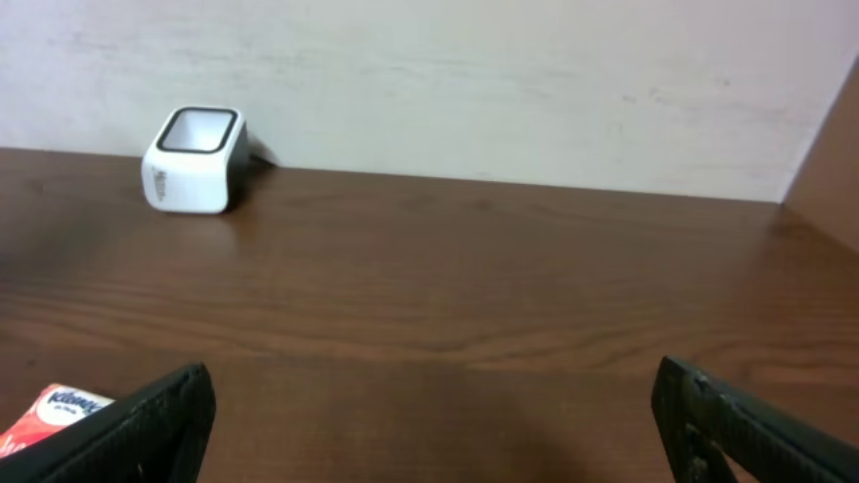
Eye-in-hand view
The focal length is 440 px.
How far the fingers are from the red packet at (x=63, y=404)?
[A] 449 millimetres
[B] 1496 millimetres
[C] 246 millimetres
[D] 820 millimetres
[C]
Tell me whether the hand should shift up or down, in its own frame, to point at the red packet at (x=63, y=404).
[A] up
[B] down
[B]
